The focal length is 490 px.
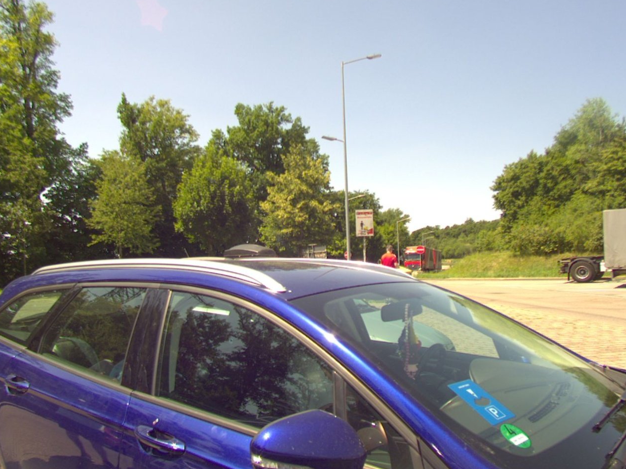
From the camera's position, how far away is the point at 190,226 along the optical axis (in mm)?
33865

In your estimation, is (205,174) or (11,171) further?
(205,174)

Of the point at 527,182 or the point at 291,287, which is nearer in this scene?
the point at 291,287

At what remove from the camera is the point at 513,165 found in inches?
2058

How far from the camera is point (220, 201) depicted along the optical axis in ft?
113

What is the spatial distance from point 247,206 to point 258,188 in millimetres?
33327

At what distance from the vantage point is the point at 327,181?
24.4 meters

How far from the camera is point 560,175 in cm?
5073

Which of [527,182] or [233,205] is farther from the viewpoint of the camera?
[527,182]

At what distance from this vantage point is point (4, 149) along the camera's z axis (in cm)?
3076

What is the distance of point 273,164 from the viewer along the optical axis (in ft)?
235

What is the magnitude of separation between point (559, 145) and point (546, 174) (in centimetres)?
616

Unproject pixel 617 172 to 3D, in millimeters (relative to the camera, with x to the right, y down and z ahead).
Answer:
(22800, -4518, 39686)

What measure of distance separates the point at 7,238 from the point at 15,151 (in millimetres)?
5664

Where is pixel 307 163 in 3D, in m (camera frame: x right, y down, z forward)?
(-0.37, -3.51, 25.50)

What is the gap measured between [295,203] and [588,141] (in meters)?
32.7

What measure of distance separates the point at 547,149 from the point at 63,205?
149ft

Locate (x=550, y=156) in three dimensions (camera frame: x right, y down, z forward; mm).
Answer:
(23263, -7374, 51299)

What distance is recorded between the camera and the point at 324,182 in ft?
80.0

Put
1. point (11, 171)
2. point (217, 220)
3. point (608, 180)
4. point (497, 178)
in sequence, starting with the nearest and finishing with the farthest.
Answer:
1. point (11, 171)
2. point (217, 220)
3. point (608, 180)
4. point (497, 178)

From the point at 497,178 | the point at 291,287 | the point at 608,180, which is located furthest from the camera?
the point at 497,178

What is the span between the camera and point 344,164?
2755 cm

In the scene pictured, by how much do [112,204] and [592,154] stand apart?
40917 mm
